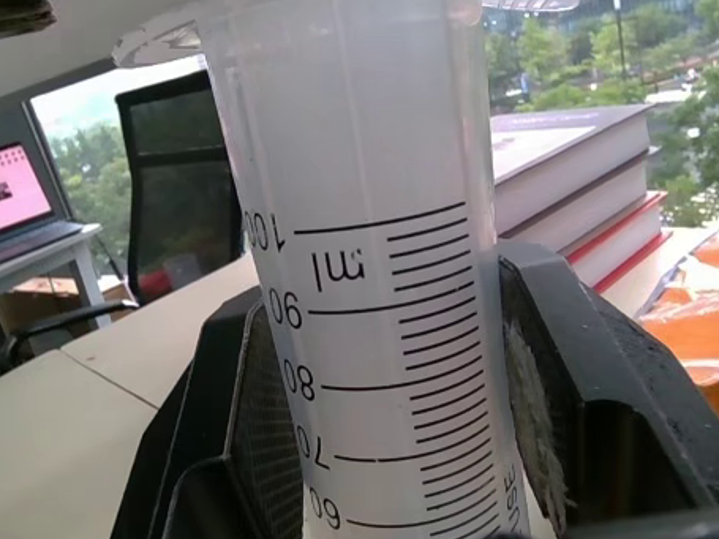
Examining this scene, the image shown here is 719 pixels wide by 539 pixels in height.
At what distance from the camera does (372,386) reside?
8.0 centimetres

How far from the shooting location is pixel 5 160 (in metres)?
1.27

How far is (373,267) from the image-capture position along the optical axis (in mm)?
75

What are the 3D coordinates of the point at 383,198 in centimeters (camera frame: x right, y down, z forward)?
(0.3, -0.8, 7.4)

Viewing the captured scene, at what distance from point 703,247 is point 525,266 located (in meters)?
0.24

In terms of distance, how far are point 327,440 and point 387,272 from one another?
2.6 cm

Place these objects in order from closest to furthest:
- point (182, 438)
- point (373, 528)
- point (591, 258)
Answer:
point (182, 438)
point (373, 528)
point (591, 258)

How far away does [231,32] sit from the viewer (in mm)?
71

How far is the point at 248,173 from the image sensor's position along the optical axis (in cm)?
7.8

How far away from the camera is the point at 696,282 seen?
26.3 cm

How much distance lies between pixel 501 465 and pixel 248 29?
0.225 feet

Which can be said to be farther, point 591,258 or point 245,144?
point 591,258

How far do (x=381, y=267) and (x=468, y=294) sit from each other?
0.041 ft

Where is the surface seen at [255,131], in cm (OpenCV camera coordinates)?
(-1.3, -1.7, 7.5)

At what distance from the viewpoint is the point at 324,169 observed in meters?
0.07

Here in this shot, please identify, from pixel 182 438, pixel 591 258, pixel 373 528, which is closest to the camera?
pixel 182 438

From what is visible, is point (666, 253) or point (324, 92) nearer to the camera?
point (324, 92)

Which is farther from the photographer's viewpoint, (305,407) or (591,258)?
(591,258)

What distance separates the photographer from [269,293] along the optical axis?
8.3 cm

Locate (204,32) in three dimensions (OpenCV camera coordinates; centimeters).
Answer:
(-1.9, -2.9, 7.5)

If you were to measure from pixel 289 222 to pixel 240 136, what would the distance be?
1.2 cm

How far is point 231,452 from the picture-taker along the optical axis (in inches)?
2.46
